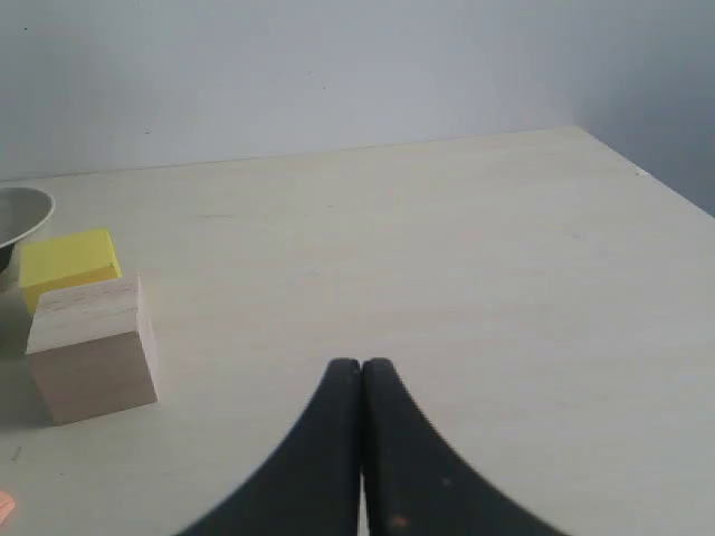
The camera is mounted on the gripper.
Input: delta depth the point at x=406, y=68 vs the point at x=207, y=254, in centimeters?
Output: 14.1 centimetres, approximately.
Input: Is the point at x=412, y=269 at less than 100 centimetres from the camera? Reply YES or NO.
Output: YES
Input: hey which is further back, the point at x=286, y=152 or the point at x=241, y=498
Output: It would be the point at x=286, y=152.
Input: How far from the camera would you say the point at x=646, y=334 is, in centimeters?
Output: About 38.7 centimetres.
